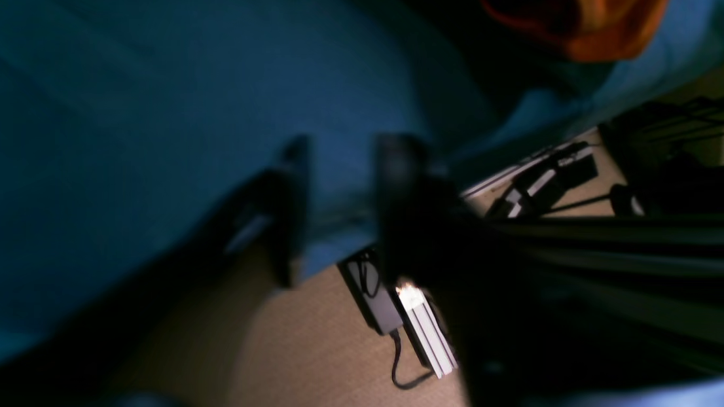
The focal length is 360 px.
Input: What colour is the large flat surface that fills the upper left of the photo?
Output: Dark blue
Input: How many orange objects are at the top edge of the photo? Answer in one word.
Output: One
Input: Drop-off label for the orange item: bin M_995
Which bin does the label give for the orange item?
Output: Bin M_995
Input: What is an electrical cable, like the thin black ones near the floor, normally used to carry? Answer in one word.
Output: Electricity
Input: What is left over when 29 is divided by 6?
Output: The remainder is 5.
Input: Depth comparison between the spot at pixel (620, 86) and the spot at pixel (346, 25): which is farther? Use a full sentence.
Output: Of the pair the spot at pixel (620, 86) and the spot at pixel (346, 25), the one farther out is the spot at pixel (620, 86).
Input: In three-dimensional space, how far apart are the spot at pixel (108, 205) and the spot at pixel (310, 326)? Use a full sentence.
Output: Going straight from the spot at pixel (108, 205) to the spot at pixel (310, 326) covers 810 mm.
